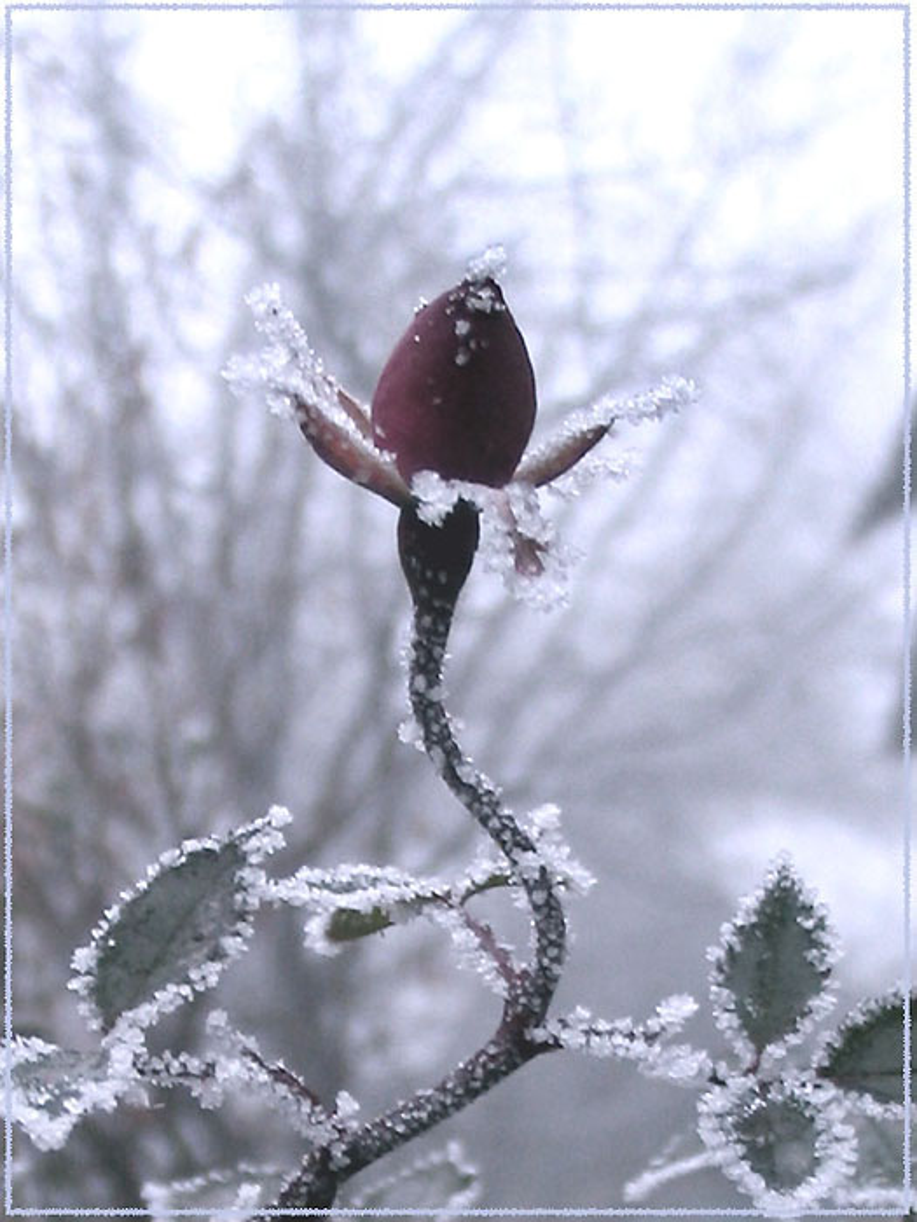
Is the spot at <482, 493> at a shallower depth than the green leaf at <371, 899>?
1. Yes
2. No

1

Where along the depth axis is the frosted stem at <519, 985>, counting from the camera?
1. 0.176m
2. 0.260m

1

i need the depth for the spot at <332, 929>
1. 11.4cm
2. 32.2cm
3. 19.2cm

3

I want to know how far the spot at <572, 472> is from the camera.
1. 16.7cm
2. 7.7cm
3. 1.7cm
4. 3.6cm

1

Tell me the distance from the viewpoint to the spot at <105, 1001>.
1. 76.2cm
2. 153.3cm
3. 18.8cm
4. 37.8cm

3

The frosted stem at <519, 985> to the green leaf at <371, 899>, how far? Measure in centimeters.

1.8cm

